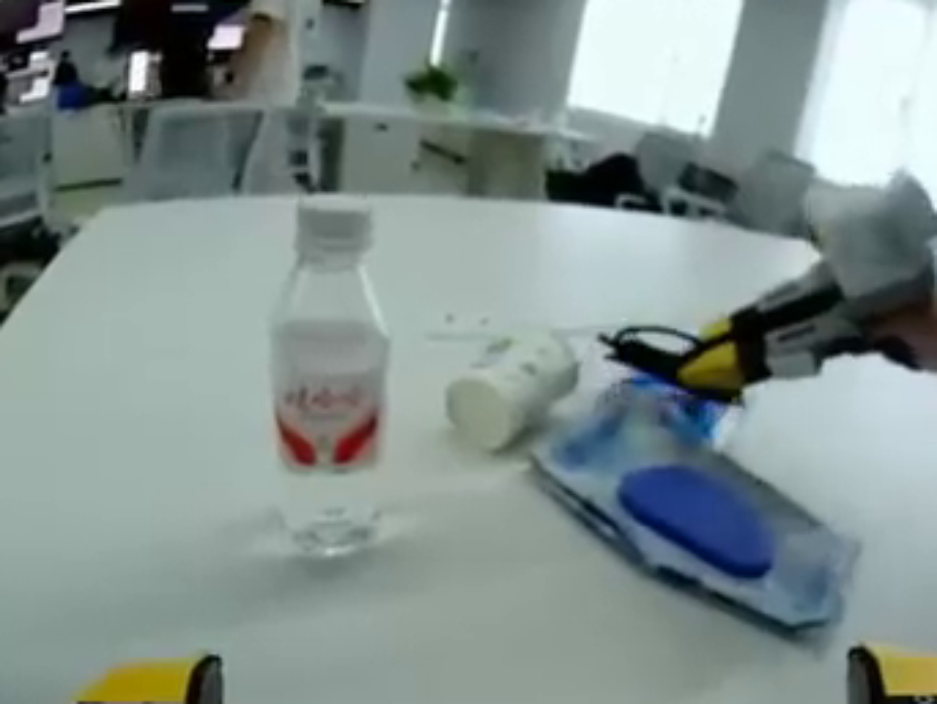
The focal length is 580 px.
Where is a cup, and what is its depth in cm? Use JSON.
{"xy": [508, 390], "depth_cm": 37.1}
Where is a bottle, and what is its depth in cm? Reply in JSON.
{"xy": [327, 395], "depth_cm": 23.3}
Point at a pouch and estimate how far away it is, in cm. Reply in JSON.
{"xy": [691, 519], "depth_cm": 34.6}
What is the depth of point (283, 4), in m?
1.760
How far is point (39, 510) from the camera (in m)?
0.259
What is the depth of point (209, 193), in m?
1.443
